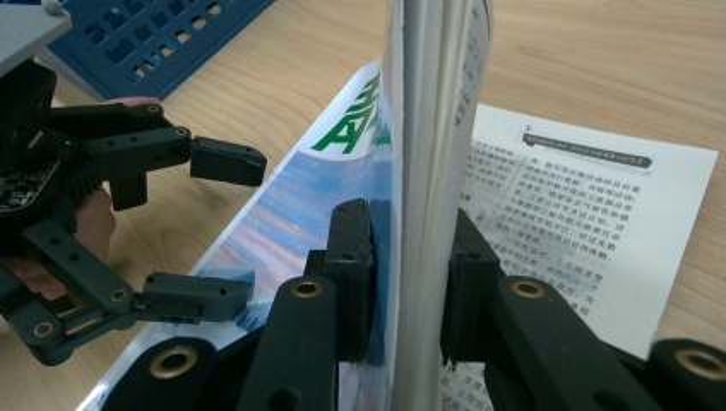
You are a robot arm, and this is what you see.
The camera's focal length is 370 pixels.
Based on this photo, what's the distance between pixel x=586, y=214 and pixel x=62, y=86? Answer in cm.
about 47.9 centimetres
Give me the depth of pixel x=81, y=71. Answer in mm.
about 269 millimetres
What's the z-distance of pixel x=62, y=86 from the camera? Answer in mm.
about 380 millimetres
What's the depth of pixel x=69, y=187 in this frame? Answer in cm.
about 16.7 centimetres
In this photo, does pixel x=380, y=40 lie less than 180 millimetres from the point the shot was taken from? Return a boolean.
false
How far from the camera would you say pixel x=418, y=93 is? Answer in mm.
about 71 millimetres
